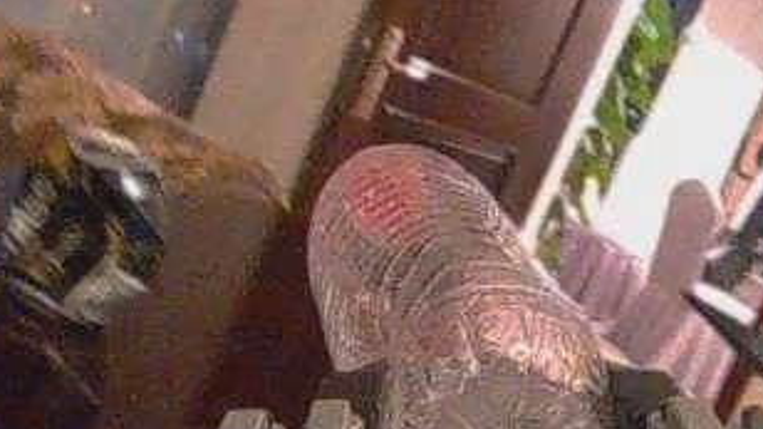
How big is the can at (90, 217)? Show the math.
True size ≈ 10.6 cm
Opposite edges: (58, 315), (118, 136)
Size in the image = √((118 − 58)² + (315 − 136)²) = 189 px
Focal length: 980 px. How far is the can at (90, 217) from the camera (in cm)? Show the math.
Depth = focal length × true size / size in the image = 980 × 10.6 / 189 = 55.0 cm
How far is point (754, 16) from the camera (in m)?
3.797
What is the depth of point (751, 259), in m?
2.869
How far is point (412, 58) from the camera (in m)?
2.494
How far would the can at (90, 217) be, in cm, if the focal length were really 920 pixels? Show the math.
Depth = focal length × true size / size in the image = 920 × 10.6 / 189 = 51.6 cm
